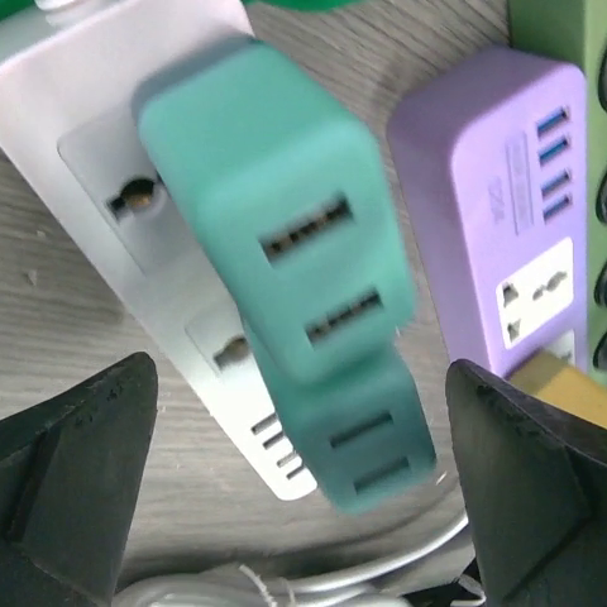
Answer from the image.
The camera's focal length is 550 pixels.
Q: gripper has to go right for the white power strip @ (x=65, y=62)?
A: no
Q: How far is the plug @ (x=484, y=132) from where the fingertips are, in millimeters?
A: 81 millimeters
